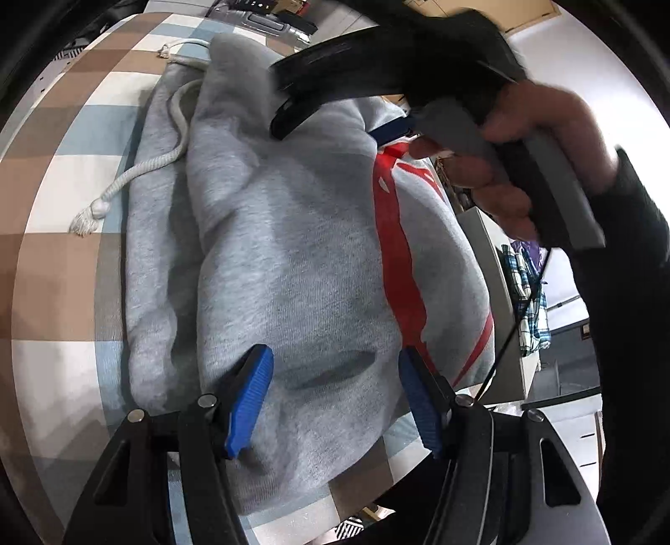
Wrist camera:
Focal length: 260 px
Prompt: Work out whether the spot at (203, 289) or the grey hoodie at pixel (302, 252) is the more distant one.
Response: The grey hoodie at pixel (302, 252), by depth.

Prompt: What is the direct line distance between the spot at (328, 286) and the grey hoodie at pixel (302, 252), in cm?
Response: It comes to 2 centimetres.

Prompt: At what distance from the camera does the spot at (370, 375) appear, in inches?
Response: 5 inches, roughly.

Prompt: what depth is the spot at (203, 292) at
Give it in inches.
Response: I'd say 4 inches.

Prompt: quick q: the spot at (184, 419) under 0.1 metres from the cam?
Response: yes

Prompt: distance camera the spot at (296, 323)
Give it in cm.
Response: Somewhere near 12 centimetres.

